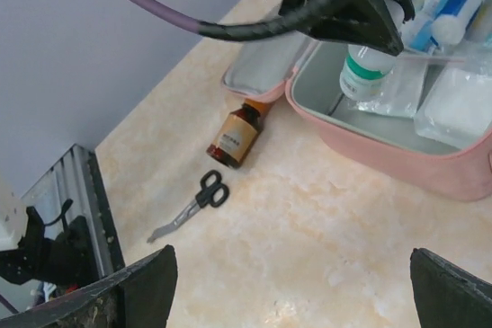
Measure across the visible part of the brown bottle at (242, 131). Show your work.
Physical span ≈ 4.6 cm
Edge pixels: (225, 121), (256, 139)
Span in the image = √((256 − 225)² + (139 − 121)²) = 36 px
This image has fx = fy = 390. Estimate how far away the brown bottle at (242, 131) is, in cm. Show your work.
Distance from the camera = focal length × physical span ÷ span in the image = 390 × 4.6 ÷ 36 = 49.8 cm
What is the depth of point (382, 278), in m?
0.370
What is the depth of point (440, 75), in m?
0.397
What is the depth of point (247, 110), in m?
0.516
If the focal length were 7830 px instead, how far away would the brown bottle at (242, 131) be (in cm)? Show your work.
Distance from the camera = focal length × physical span ÷ span in the image = 7830 × 4.6 ÷ 36 = 1000.5 cm
